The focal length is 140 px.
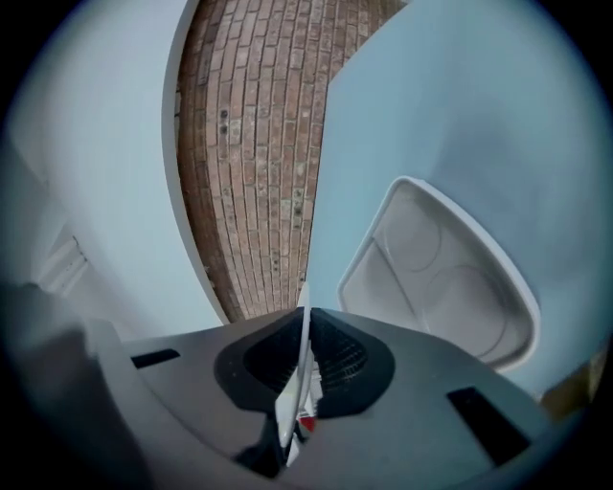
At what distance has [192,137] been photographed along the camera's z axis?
0.49 metres

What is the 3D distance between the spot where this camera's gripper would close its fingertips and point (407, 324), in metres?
0.16

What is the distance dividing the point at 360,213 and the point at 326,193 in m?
0.29

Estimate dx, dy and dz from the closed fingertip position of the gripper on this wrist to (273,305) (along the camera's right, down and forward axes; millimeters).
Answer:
(-303, 520, 1109)

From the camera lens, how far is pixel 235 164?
604mm

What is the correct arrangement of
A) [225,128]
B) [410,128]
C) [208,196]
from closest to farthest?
[410,128], [225,128], [208,196]

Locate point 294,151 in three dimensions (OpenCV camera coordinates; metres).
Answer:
(-0.064, -0.430, 0.621)

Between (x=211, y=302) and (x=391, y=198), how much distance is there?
1206 mm

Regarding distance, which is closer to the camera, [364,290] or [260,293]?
[364,290]

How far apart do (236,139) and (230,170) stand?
153 millimetres

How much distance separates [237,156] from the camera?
0.59 m

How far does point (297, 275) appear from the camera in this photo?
1.05 meters

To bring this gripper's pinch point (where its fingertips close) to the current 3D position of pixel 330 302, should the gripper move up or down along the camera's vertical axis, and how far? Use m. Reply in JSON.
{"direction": "down", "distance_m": 0.173}

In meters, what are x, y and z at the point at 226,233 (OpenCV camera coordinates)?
(-0.480, -0.053, 0.785)

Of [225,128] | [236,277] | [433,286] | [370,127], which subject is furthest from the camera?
[236,277]

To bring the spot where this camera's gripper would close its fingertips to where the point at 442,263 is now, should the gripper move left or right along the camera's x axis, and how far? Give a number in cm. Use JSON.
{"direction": "right", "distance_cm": 14.8}

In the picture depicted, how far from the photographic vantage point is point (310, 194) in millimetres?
746

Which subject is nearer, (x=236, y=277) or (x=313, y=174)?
(x=313, y=174)

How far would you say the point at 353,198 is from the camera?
0.35m

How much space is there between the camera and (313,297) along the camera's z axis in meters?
0.79

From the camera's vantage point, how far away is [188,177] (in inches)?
22.86

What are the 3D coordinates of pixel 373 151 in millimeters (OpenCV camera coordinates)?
(135, -187, 257)

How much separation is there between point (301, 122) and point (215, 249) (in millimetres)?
862

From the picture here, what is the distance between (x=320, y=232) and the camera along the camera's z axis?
2.188ft

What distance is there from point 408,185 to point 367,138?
0.644 feet

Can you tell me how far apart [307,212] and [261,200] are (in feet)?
0.85

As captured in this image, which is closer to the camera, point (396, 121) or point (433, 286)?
point (433, 286)
